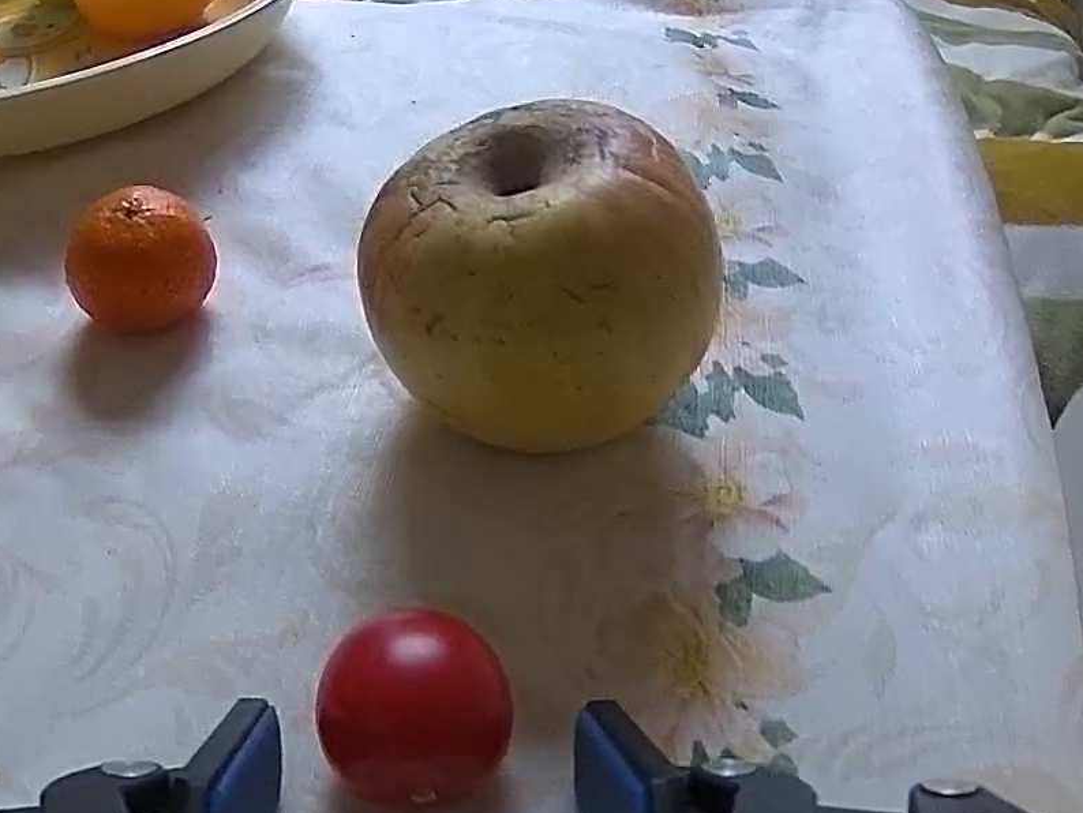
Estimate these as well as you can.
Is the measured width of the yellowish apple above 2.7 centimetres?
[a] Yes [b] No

[a]

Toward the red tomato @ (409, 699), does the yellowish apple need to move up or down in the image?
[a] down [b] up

[a]

